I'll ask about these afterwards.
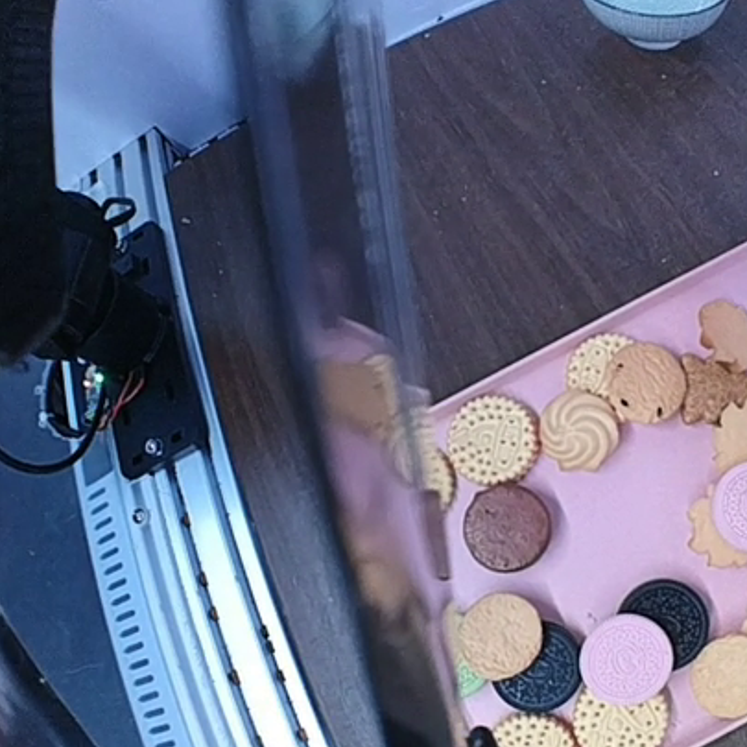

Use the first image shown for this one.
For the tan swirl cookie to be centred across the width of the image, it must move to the left.
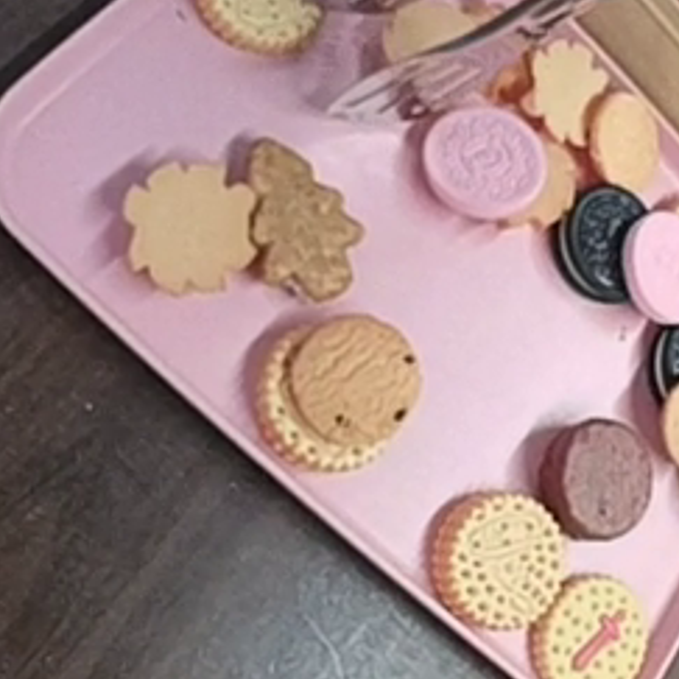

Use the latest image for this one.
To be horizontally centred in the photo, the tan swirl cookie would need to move right.
